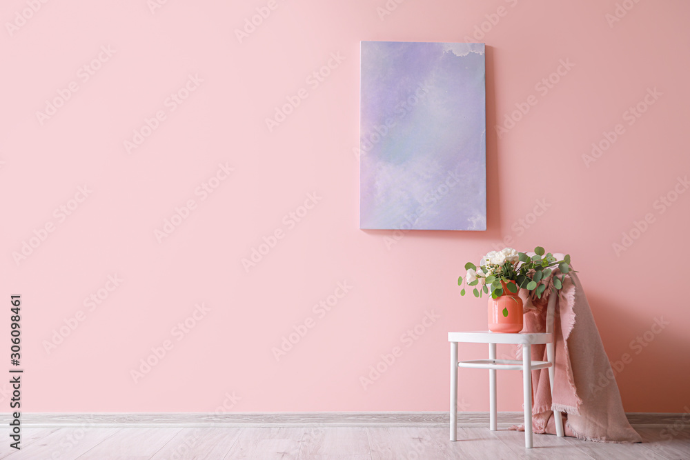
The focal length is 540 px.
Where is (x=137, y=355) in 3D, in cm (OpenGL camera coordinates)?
(-87, -53, -228)

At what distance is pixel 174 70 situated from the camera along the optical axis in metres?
2.39

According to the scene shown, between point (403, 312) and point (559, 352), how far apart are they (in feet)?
2.09

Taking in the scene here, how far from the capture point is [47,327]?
7.47 ft

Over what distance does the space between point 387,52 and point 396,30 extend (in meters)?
0.13

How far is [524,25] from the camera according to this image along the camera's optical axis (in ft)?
8.07

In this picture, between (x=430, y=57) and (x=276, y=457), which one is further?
(x=430, y=57)

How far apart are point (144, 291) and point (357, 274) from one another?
2.98ft

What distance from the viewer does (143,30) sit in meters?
2.40

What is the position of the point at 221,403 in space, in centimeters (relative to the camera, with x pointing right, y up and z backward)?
(-51, -72, -227)

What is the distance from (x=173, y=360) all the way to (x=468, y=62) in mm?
1810

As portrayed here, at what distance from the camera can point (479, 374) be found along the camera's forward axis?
233cm

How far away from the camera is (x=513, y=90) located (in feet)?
8.00

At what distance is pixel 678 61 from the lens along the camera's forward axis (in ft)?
8.08

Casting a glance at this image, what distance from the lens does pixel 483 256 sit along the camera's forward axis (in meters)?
2.37

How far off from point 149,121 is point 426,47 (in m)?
1.26

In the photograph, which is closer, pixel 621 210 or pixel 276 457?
pixel 276 457

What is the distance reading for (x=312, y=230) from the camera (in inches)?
92.9

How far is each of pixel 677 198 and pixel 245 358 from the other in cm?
202

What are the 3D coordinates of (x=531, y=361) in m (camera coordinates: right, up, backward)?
(0.70, -0.50, -2.05)

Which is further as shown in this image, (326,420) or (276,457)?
(326,420)
